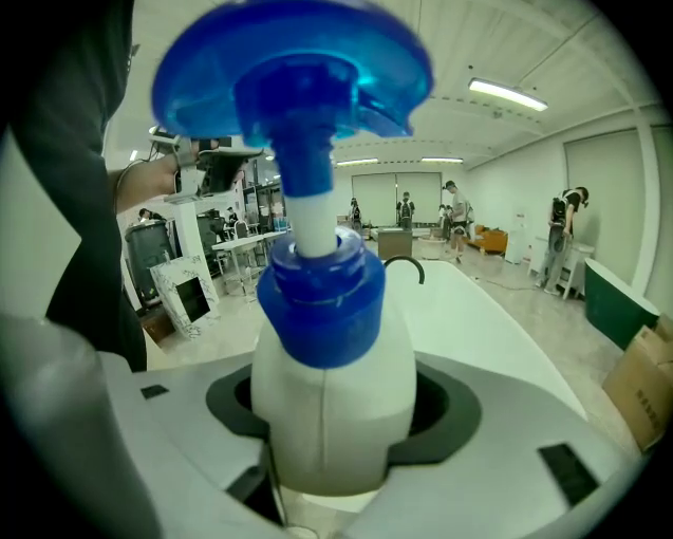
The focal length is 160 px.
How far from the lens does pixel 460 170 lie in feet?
13.607

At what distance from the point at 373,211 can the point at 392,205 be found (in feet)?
2.435

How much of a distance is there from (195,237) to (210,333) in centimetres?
108.7

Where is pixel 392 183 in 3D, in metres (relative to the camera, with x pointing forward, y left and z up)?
(5.189, -2.023, 3.132)

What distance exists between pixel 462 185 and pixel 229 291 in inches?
283.83

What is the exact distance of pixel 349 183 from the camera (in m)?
5.590

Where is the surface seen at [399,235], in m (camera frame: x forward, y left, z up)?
(1.963, -0.824, 0.448)

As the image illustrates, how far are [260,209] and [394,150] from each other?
6723 mm

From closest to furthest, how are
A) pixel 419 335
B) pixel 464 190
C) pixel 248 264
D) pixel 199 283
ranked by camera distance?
pixel 419 335 < pixel 199 283 < pixel 248 264 < pixel 464 190

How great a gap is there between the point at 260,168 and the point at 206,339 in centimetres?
836.8

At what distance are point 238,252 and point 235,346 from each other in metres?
1.370

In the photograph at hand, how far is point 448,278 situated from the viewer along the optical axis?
3.618ft

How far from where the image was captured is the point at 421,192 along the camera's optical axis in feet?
16.429

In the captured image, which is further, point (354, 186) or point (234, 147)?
point (354, 186)

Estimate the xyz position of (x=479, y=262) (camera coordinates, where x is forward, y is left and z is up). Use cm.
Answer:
(262.0, -293.3, 14.1)

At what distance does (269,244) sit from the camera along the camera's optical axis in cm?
310.2

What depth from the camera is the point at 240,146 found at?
0.614 ft

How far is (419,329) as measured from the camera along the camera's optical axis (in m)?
1.107

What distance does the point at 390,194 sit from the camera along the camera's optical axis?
534.6 cm

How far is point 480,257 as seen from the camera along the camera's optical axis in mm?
2892

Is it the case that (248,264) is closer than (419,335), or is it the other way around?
(419,335)

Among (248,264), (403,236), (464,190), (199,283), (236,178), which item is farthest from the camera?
(464,190)

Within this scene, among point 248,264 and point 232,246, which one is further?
point 248,264
